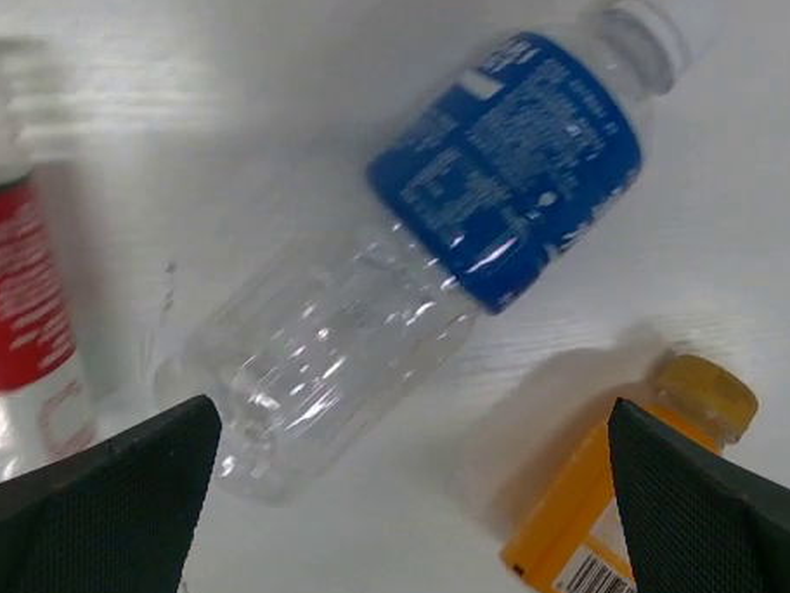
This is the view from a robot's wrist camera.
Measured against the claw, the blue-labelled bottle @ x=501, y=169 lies right.
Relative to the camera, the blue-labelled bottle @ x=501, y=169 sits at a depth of 7.4 inches.
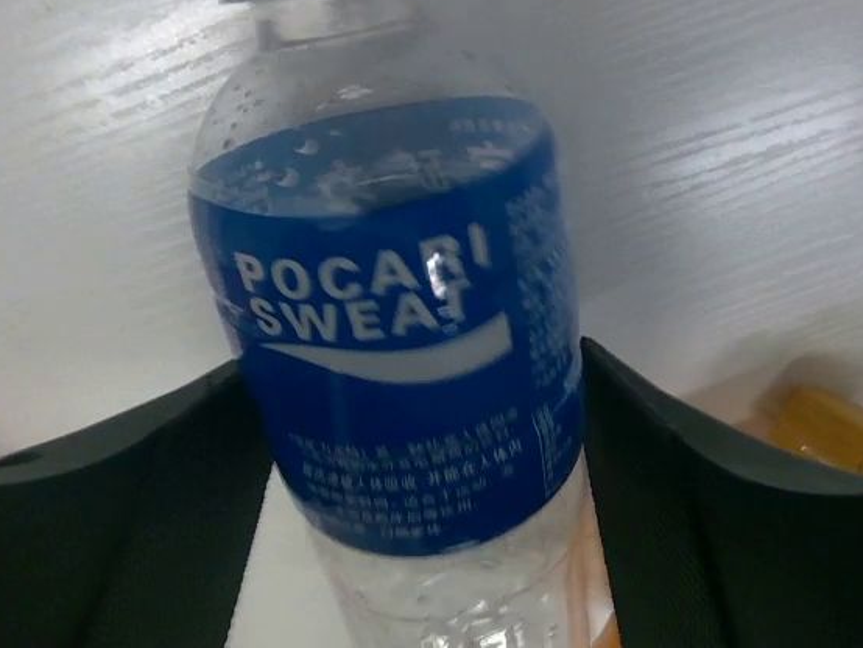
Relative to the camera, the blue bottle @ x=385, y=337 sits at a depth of 3.5 inches.
